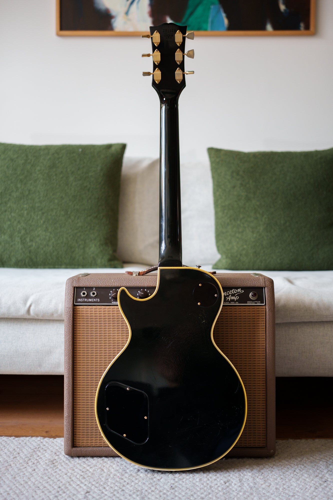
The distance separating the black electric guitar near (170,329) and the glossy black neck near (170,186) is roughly thirty-five centimetres.
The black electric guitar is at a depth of one hundred twenty-four centimetres.
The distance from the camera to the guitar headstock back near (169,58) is one hundred forty centimetres.
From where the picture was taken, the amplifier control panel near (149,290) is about one hundred twenty-nine centimetres away.
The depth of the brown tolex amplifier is one hundred thirty-one centimetres.
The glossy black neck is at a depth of one hundred thirty-six centimetres.
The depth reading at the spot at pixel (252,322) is one hundred thirty-one centimetres.
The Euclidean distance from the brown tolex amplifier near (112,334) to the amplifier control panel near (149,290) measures fourteen centimetres.
